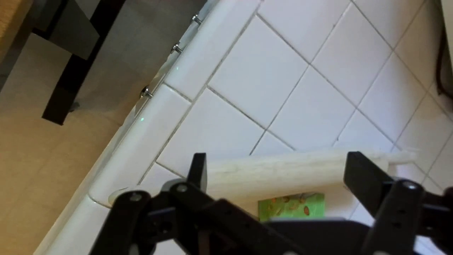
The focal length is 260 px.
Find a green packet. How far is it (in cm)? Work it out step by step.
Position in the image: (294, 206)
Edges: (257, 208), (324, 204)
Size in the image = √((324 − 257)² + (208 − 204)²) = 67 px
Actual size ≈ 10.5 cm
Depth = focal length × actual size ÷ size in the image = 260 × 10.5 ÷ 67 = 40.7 cm
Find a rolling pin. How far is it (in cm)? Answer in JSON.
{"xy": [276, 174], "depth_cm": 30.7}
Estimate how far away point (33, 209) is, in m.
1.128
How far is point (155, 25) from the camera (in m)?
1.169
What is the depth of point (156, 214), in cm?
11.0
